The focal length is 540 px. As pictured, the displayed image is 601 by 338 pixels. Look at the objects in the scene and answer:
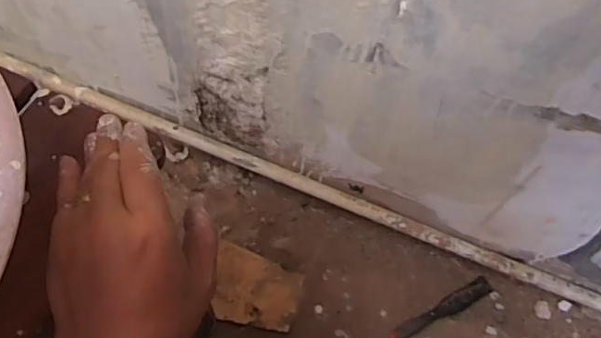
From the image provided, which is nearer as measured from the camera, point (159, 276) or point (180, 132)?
point (159, 276)

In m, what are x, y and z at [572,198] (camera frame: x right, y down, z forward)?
(0.313, 0.034, 0.617)

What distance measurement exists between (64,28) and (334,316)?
1.824ft

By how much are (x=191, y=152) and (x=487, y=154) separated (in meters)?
0.478

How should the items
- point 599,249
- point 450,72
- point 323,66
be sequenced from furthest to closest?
point 599,249, point 323,66, point 450,72

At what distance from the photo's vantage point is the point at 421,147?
651 millimetres

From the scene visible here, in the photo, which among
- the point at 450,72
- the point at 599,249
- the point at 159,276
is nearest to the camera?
the point at 159,276

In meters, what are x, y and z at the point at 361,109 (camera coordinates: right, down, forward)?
(0.072, -0.071, 0.642)

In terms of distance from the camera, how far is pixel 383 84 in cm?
59.0

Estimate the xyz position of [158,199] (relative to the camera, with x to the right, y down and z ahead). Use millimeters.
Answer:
(-76, 16, 285)

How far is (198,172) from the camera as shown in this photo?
2.883 feet

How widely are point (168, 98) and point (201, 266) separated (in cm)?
51.7

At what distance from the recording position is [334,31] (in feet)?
1.833

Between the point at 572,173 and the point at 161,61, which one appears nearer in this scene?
the point at 572,173

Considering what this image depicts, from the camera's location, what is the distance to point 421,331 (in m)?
0.763

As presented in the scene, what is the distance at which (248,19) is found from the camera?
59.5 cm

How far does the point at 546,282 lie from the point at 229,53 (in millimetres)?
529

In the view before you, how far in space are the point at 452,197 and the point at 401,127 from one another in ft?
0.451

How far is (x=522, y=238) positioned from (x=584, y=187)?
5.52 inches

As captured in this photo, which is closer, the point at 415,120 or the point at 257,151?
the point at 415,120

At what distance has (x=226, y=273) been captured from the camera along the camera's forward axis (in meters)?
0.778

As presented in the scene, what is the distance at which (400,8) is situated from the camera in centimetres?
49.8

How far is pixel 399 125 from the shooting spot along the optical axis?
0.636 metres
